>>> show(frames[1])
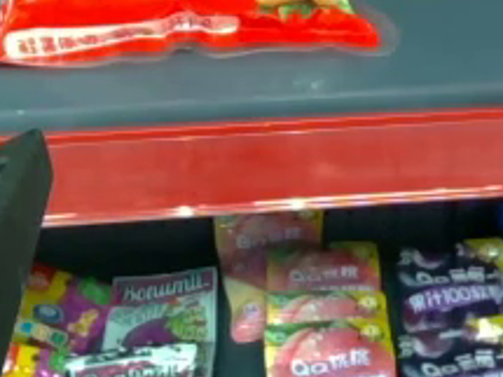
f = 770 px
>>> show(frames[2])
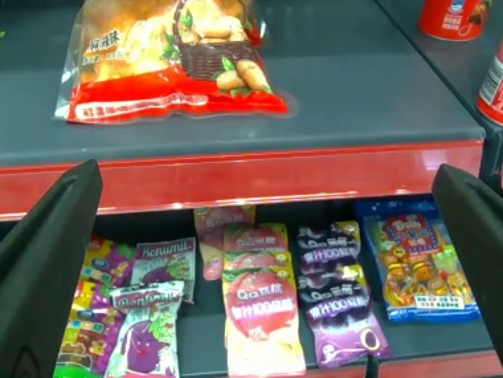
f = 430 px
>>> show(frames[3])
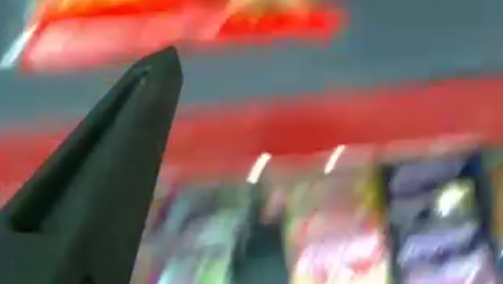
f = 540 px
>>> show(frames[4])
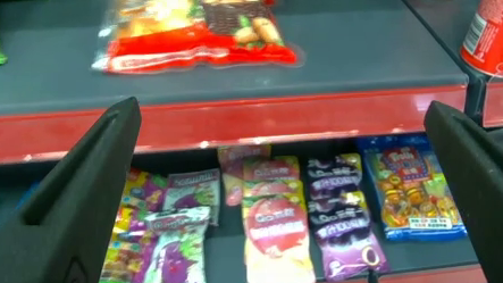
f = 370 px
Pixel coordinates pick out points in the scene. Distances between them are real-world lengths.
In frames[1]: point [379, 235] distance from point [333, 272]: 77 mm
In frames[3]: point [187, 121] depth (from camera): 289 mm
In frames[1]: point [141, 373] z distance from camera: 659 mm
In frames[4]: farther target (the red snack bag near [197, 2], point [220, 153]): point [220, 153]
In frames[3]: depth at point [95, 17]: 314 mm
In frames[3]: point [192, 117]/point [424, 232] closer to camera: point [192, 117]
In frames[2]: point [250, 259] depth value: 708 mm
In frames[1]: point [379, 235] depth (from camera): 787 mm
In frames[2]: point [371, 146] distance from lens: 337 mm
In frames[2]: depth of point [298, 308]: 676 mm
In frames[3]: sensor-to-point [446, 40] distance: 295 mm
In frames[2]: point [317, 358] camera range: 620 mm
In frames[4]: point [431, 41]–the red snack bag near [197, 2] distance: 241 mm
